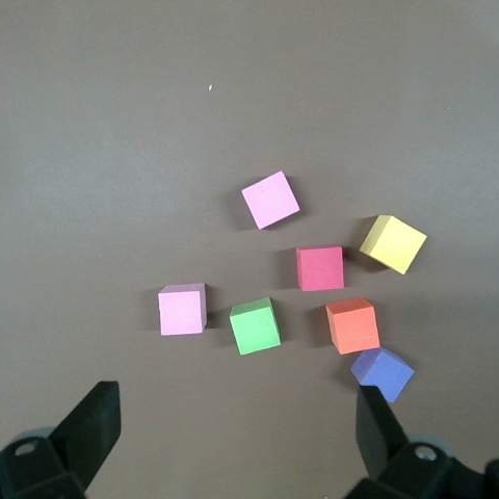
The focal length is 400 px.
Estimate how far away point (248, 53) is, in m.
0.60
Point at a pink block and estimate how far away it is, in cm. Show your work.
Position in the image: (271, 200)
Edge pixels: (250, 209), (290, 190)
Size in the image = sqrt((290 - 250)^2 + (209 - 190)^2) = 44 px
True size: about 6.2 cm
Distance from the camera = focal length * true size / size in the image = 400 * 6.2 / 44 = 56.4 cm
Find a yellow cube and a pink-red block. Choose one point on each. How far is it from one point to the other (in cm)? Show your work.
Yellow cube: pixel (393, 243), depth: about 57.2 cm
Pink-red block: pixel (319, 262), depth: about 57.3 cm
Gap across the image: about 10.8 cm
Depth gap = 57.3 - 57.2 = 0.1 cm
Straight-line distance = sqrt(gap across the image^2 + depth gap^2) = sqrt(10.8^2 + 0.1^2) = 10.8 cm
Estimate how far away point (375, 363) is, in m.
0.59
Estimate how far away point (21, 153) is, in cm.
60.3
